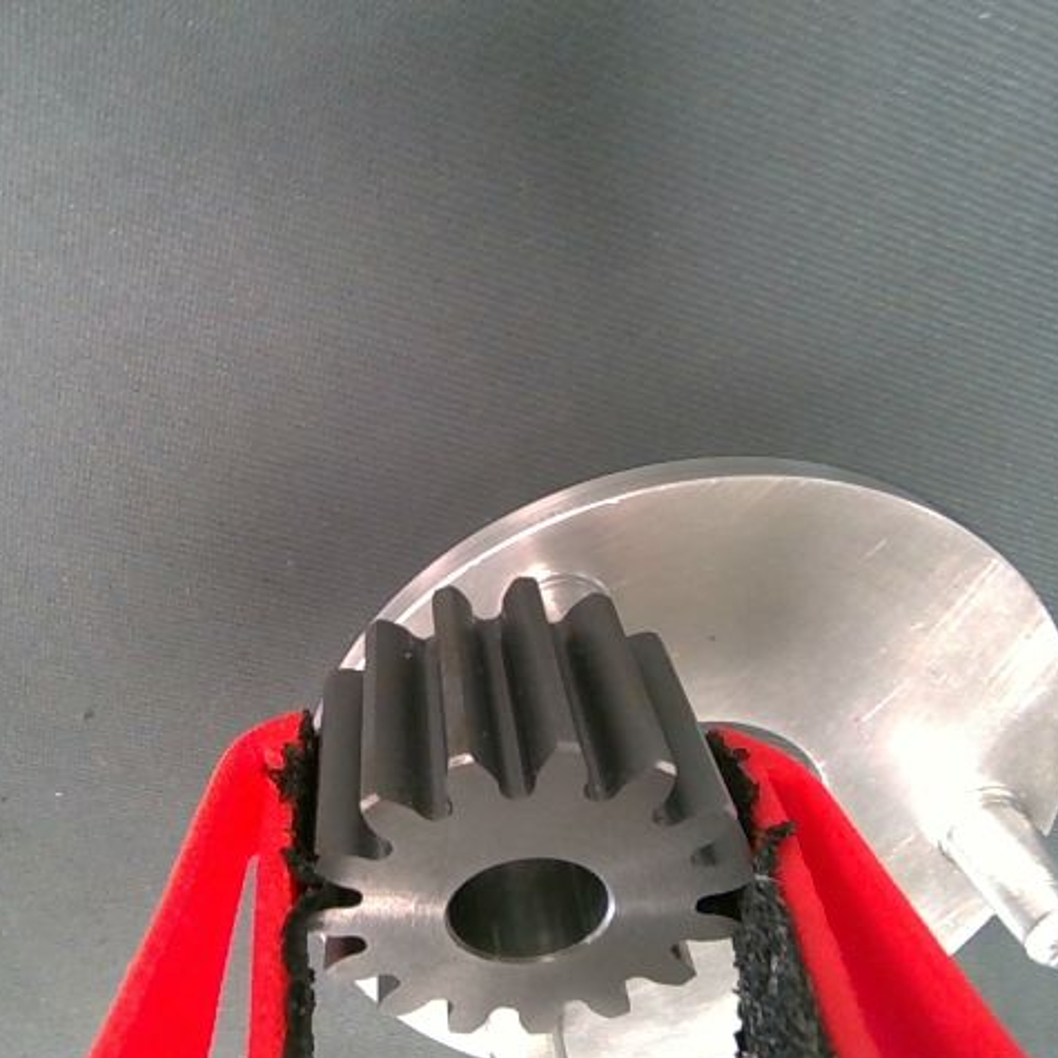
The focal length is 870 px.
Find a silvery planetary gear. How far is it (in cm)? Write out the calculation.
Position in the image: (520, 836)
Edges: (314, 845), (731, 804)
Size in pixels = sqrt((731 - 314)**2 + (845 - 804)**2) = 419 px
Actual size ~ 3.7 cm
Depth = focal length * actual size / size in pixels = 870 * 3.7 / 419 = 7.7 cm
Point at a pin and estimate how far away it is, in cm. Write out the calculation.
Position in the image: (1039, 887)
Edges: (992, 908), (1051, 857)
Size in pixels = sqrt((1051 - 992)**2 + (908 - 857)**2) = 78 px
Actual size ~ 1.2 cm
Depth = focal length * actual size / size in pixels = 870 * 1.2 / 78 = 13.4 cm
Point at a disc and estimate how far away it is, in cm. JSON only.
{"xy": [858, 647], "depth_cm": 13.3}
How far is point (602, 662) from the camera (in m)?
0.08
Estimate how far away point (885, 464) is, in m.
0.13
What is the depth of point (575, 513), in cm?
12.1
